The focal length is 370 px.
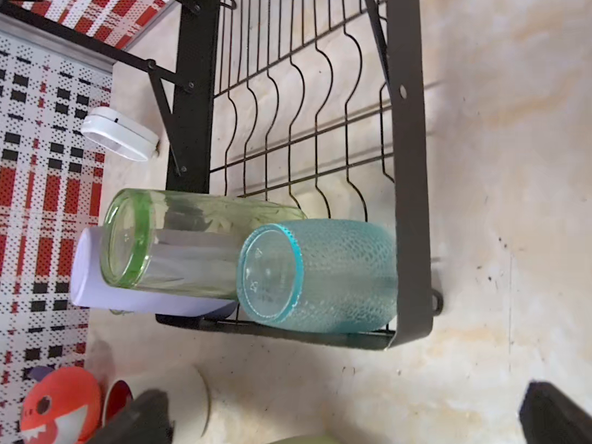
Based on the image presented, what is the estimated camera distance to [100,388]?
2.214 feet

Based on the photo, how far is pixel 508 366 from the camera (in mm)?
220

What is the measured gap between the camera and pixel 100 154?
861 millimetres

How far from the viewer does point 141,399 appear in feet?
0.33

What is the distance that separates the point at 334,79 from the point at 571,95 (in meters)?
0.19

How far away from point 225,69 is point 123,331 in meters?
0.42

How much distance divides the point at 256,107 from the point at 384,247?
0.766 ft

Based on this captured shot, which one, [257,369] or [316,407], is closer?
[316,407]

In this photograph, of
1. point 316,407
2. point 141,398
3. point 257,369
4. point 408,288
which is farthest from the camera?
point 257,369

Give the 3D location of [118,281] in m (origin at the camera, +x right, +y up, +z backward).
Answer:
(-0.105, -0.033, -0.244)

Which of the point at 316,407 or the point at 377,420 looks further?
the point at 316,407

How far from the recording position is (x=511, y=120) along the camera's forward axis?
0.754ft

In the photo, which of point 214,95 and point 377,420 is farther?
point 214,95

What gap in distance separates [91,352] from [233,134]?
523 millimetres

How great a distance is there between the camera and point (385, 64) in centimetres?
22.9

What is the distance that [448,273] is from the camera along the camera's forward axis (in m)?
0.25

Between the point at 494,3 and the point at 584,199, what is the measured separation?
14.8cm

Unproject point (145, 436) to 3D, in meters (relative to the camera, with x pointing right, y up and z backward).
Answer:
(-0.035, -0.048, -0.096)

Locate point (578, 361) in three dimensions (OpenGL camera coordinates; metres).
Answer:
(0.163, -0.075, -0.193)

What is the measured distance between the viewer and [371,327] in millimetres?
243

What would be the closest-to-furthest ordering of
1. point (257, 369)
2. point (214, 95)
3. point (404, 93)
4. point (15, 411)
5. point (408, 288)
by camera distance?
1. point (408, 288)
2. point (404, 93)
3. point (257, 369)
4. point (214, 95)
5. point (15, 411)

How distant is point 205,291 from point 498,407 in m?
0.21

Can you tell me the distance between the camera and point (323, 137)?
33.0 cm
